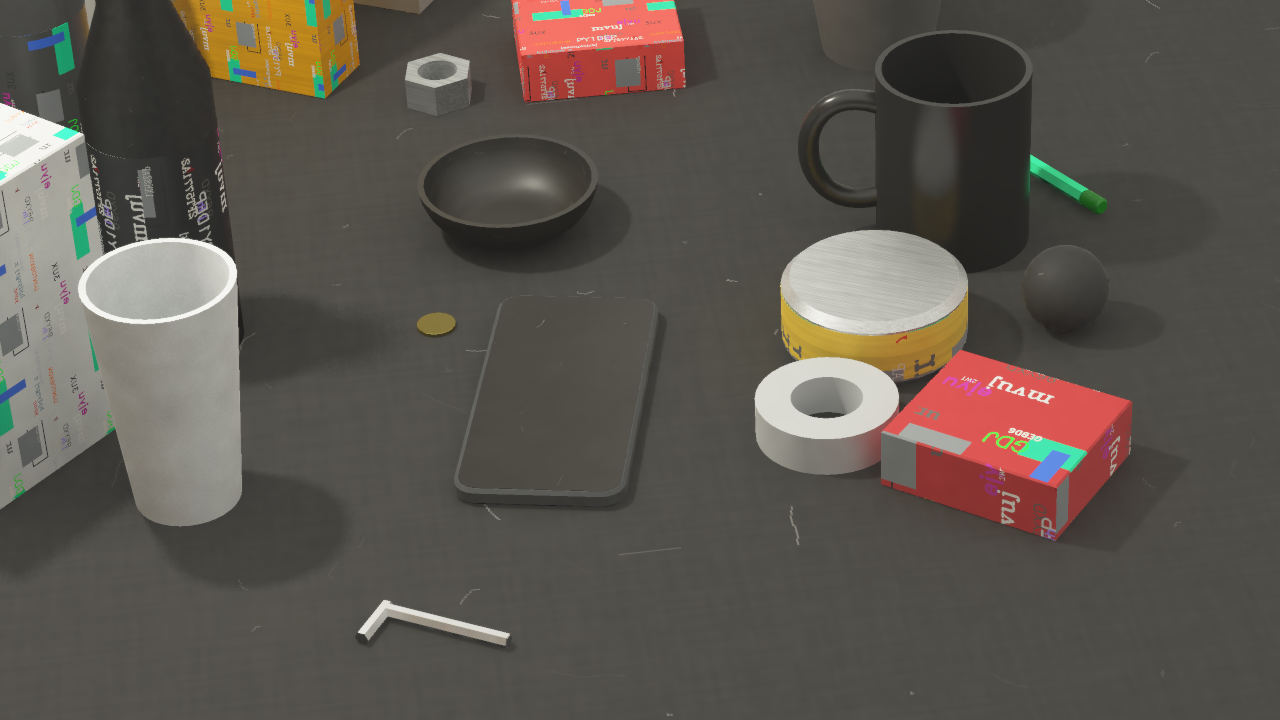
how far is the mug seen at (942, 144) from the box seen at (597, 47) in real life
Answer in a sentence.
It comes to 0.25 metres.
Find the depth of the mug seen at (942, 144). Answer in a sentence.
The mug seen at (942, 144) sits about 1.59 metres away.
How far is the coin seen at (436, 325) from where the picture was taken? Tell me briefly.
Roughly 1.61 metres.
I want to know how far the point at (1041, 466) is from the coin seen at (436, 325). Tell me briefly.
Straight line: 0.31 metres.
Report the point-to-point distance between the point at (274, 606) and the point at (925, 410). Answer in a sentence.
I'd say 0.29 metres.
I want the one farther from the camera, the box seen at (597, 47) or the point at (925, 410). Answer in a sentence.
The farther one is the box seen at (597, 47).
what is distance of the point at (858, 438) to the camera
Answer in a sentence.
Its depth is about 1.49 metres.
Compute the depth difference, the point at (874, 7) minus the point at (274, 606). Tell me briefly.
By about 0.33 metres.
